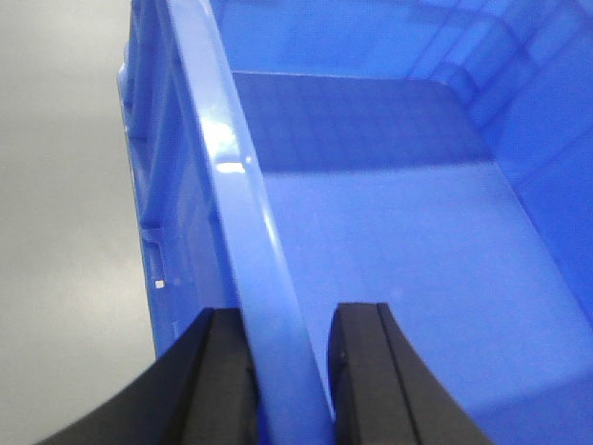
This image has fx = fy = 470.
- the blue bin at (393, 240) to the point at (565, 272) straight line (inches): 5.7
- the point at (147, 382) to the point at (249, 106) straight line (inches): 12.5
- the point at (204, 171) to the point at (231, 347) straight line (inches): 1.8
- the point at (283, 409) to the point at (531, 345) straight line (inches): 12.1
